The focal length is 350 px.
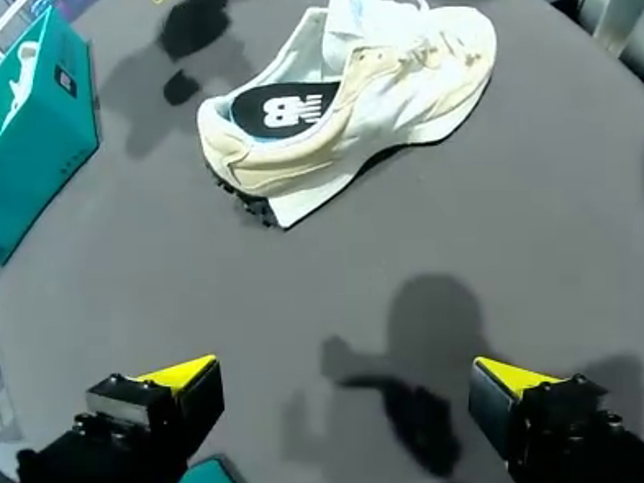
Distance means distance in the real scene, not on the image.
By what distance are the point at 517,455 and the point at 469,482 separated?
0.669ft

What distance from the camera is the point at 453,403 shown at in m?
0.228

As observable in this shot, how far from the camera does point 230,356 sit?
0.911 ft

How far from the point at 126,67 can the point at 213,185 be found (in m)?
0.323

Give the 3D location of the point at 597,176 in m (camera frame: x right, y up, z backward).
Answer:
(0.252, 0.062, -0.242)

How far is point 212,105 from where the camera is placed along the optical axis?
8.16 inches

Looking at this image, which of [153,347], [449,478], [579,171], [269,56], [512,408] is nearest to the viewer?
[512,408]

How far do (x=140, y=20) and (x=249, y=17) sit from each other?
0.279 metres

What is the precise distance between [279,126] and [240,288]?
0.140 meters

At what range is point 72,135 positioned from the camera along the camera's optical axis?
0.350 meters

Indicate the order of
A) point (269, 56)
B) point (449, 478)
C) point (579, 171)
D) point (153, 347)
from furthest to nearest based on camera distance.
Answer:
point (269, 56) → point (153, 347) → point (579, 171) → point (449, 478)

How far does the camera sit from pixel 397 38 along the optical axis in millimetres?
205

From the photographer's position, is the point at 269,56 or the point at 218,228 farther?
the point at 269,56

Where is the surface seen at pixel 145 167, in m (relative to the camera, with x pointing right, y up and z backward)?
(-0.207, 0.083, -0.359)

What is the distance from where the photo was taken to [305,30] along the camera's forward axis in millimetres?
220

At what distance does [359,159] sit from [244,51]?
23.5 centimetres

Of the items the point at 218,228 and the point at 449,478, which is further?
the point at 218,228

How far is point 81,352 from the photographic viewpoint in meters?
0.317

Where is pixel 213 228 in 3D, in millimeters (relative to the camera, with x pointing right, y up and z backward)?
(-101, 12, -314)

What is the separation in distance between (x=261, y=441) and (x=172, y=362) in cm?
10.8

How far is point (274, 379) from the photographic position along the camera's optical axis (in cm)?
26.4

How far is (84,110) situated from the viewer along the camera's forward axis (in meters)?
0.392
